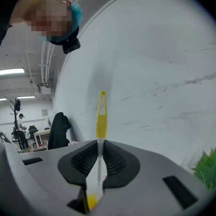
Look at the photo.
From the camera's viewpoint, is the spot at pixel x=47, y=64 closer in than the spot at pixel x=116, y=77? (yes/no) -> No.
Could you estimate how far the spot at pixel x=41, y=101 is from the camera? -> 382 cm.
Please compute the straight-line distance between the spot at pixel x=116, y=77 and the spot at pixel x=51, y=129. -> 82 cm.
